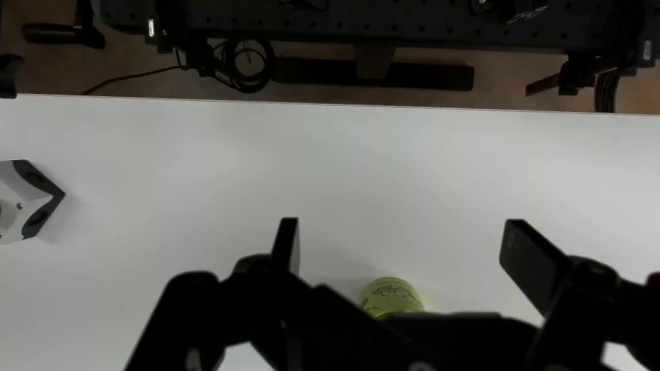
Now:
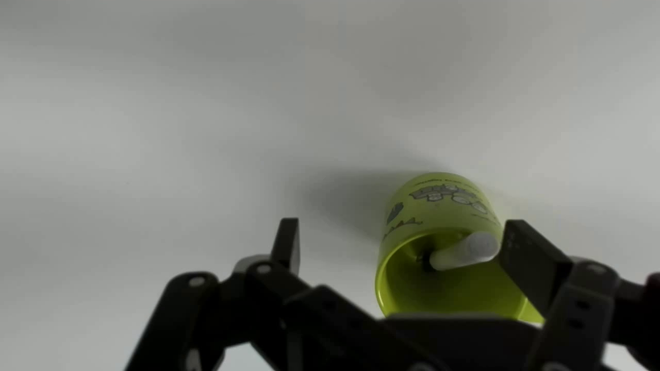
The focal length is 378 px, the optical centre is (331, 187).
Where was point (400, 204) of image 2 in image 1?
[366, 298]
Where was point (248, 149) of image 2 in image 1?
hidden
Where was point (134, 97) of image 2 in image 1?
[196, 237]
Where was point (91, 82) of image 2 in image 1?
[168, 228]
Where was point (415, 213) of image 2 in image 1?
[375, 303]
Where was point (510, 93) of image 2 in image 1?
[422, 231]
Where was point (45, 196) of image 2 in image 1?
[115, 306]
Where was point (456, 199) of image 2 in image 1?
[397, 293]
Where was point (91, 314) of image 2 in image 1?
out of view
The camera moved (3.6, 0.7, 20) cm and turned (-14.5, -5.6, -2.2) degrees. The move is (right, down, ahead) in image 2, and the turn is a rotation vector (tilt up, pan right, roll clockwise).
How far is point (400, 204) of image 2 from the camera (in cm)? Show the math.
Match in image 1: (366, 298)
Lens distortion: small
With the camera's turn undone = (366, 298) rotated by (14.5, 5.6, 2.2) degrees = (399, 202)
Parallax in y = 202 - 204 = -2 px, too small to triangulate
Depth by eye ≈ 27.1 cm
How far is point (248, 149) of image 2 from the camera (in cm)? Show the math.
Match in image 1: hidden, so can't triangulate
Depth by eye ≈ 31.9 cm
